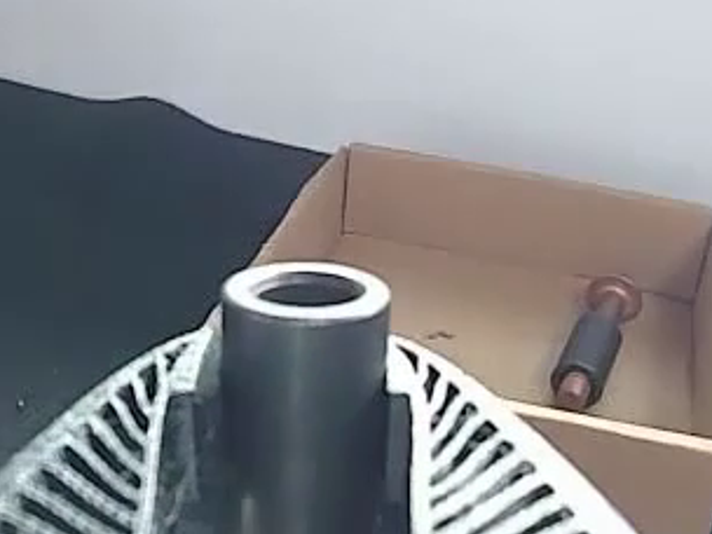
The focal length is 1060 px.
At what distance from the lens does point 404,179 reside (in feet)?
1.43

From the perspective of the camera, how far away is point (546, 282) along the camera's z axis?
427 mm

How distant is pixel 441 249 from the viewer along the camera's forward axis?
17.42 inches

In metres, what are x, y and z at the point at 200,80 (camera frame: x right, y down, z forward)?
(-0.077, -0.093, 0.521)

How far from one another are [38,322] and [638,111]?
0.26m

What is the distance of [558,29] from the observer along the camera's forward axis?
452 mm

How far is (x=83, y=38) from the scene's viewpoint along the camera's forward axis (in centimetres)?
53.2

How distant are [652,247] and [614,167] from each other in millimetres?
69

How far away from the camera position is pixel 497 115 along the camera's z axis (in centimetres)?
47.8

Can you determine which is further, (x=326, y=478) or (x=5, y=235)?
(x=5, y=235)

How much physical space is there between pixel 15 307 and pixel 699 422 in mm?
246

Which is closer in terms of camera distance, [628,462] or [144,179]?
[628,462]

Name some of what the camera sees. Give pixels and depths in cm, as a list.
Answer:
- sleeve [305,436]: 11.4 cm

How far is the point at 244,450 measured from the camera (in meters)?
0.12

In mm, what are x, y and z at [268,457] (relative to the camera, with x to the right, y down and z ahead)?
(-9, 20, 115)

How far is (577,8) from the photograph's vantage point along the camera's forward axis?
0.45 metres

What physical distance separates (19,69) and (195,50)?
107 millimetres

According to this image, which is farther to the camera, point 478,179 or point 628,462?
point 478,179
